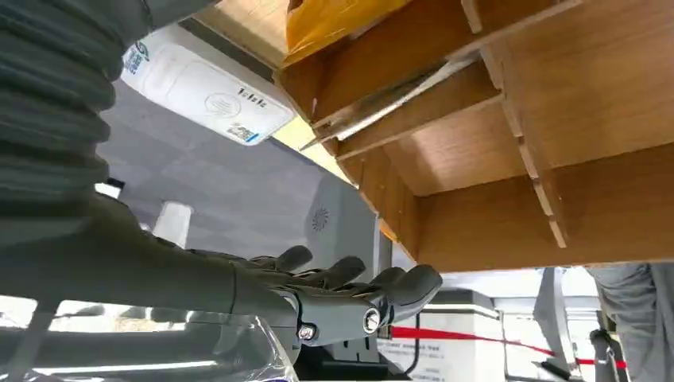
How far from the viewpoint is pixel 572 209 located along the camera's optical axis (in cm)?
20.9

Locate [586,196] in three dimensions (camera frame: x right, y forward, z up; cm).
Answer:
(15.2, 20.7, -0.2)

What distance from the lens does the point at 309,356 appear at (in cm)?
106.6

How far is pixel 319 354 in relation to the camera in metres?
1.069

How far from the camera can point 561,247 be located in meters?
0.204

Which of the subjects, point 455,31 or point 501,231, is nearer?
point 455,31

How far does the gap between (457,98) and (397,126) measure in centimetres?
3.3

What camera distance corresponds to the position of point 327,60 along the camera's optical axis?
8.49 inches

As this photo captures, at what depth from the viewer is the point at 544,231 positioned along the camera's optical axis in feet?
0.703

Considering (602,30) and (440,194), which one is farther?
(440,194)

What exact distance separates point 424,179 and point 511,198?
2.48 inches

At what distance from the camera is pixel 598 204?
0.662 feet

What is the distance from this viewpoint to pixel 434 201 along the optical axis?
277mm

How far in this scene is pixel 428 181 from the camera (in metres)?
0.270

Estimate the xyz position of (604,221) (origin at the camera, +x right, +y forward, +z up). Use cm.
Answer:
(15.4, 19.6, -1.6)

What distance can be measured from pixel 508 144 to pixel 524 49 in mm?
66

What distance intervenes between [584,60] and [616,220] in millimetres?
91

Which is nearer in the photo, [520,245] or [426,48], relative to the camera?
[426,48]

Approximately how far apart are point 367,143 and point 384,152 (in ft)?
0.211

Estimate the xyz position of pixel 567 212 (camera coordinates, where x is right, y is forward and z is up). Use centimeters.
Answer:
(14.2, 21.1, -1.1)

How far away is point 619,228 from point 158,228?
321.2cm
